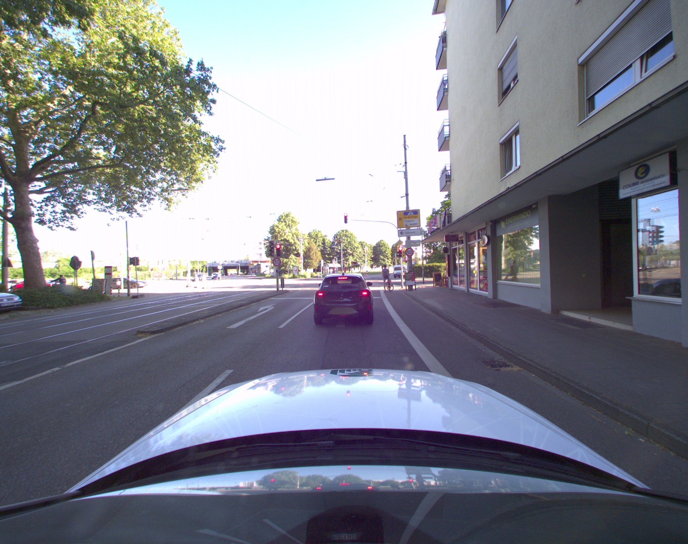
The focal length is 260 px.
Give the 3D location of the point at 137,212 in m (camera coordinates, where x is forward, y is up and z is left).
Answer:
(21.89, 4.85, 17.21)

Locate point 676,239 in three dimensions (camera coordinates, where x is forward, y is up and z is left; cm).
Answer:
(397, 50, -521)

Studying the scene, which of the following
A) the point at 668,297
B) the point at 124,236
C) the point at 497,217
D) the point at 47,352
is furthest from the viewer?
the point at 124,236

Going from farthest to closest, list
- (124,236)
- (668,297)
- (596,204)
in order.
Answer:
(124,236) → (596,204) → (668,297)

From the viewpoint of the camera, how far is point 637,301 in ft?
15.6

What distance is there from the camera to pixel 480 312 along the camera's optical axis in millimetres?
7641

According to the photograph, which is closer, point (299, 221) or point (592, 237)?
point (592, 237)

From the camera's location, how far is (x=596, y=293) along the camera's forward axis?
6.82 m

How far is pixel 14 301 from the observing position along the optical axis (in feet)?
39.6

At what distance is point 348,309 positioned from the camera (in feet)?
23.0

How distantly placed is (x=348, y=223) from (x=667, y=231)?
1760cm

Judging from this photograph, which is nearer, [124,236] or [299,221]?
[124,236]

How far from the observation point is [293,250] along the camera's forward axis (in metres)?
60.6

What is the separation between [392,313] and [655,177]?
661 cm

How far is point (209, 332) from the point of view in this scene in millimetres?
6688

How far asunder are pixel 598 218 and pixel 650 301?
11.5 ft

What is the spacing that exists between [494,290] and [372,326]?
6.40 metres

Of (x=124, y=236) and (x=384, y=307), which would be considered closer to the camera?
(x=384, y=307)

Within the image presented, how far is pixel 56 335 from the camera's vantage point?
6.79 meters

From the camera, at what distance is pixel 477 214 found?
927 cm

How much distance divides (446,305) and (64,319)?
13.7 meters

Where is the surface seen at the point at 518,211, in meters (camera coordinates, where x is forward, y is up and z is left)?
(8.64, 2.02, -5.89)

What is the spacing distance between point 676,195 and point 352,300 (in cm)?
613
